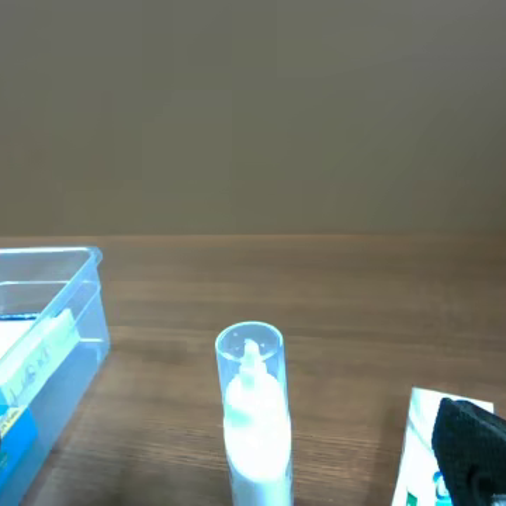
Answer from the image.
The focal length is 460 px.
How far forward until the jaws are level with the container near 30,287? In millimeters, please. ~297 millimeters
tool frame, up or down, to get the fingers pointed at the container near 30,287 down
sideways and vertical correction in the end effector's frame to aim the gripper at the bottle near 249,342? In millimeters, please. 9 millimeters right; 45 millimeters down
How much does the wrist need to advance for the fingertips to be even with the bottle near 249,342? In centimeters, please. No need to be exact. ~9 centimeters
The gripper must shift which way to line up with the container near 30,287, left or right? left
